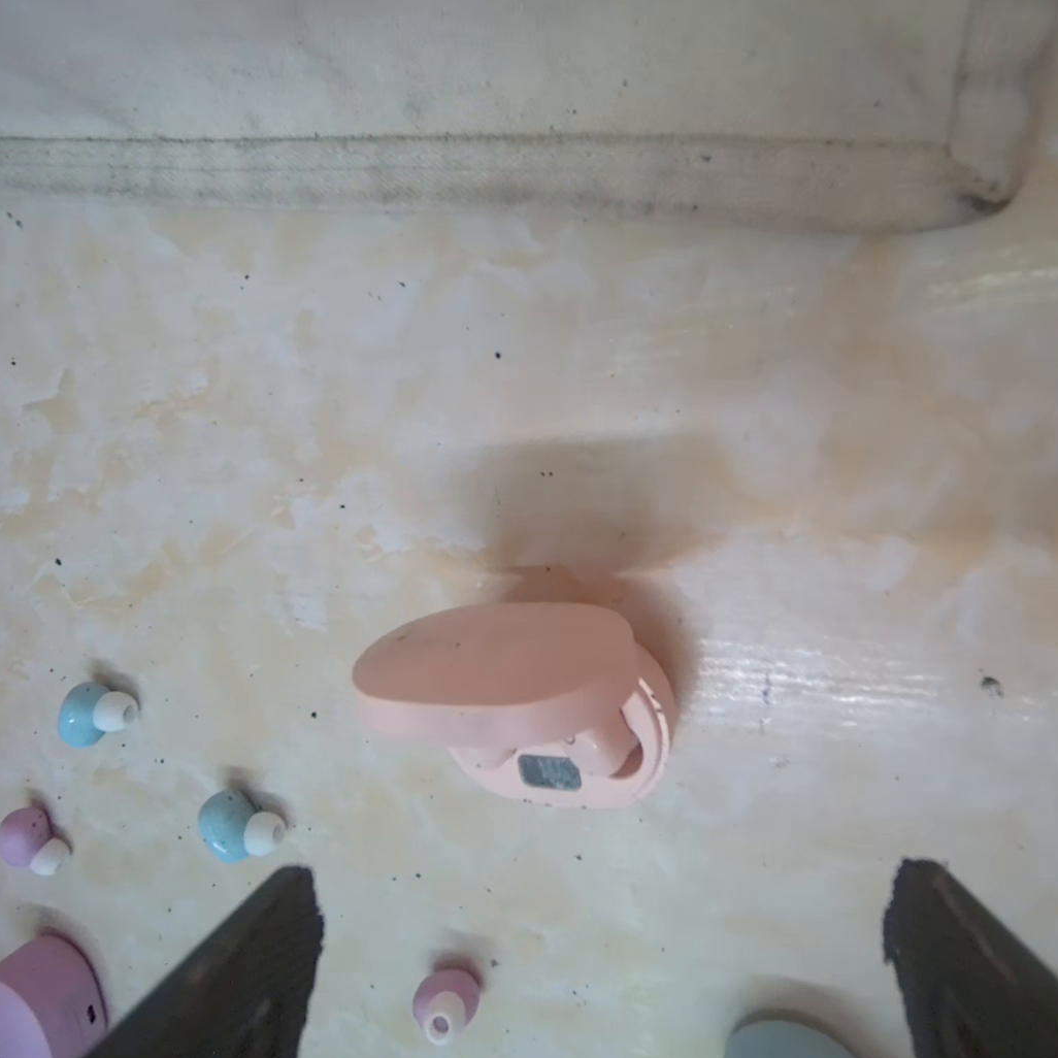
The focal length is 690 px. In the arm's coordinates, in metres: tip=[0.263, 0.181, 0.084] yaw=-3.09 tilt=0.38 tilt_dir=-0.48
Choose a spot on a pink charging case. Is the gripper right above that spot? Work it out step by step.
Pink charging case: at (526, 709)
Spot straight below the gripper: (704, 659)
Gap right in the image ≈ -0.021 m
Gap up in the image ≈ 0.011 m (measured in the arm's xy plane; from this camera angle, the point appears below the landing spot)
Image right, in the arm's axes = (cos(yaw), sin(yaw)) = (cos(-3.09), sin(-3.09)) = (-0.999, -0.052)
Image up, in the arm's axes = (-sin(yaw), cos(yaw)) = (0.052, -0.999)
Move = gap right × image right + gap up × image up = -0.021 × (-0.999, -0.052) + 0.011 × (0.052, -0.999) = (0.022, -0.010) m
New position = tip + move = (0.263, 0.181) + (0.022, -0.010) = (0.285, 0.171) m
Length of the move = √(0.022² + (-0.010)²) = 0.024 m
Lined up (within 0.02 m)? 0.024 ≥ 0.02, so no
